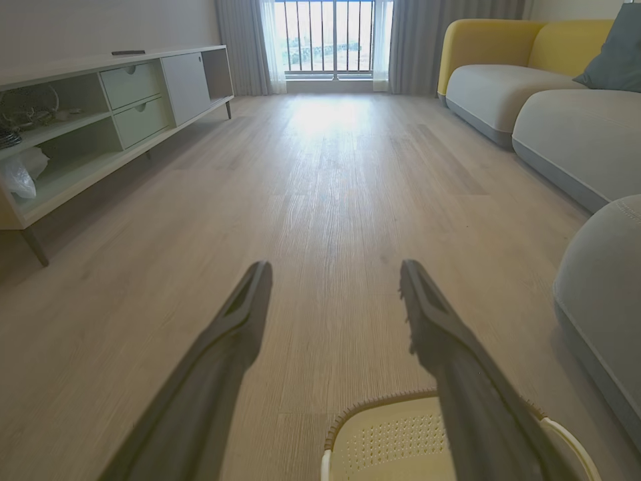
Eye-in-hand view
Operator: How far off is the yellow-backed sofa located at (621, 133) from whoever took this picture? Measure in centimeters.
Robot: It's 91.9cm away.
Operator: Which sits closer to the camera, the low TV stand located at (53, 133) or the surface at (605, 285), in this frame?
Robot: The surface at (605, 285) is the nearer one.
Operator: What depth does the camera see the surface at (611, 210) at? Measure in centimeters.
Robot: Somewhere near 50.6cm.
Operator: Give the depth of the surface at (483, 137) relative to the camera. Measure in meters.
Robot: About 1.903m from the camera.
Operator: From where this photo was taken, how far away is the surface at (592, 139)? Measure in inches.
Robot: Its depth is about 40.5in.
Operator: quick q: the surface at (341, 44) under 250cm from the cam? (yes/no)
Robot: no
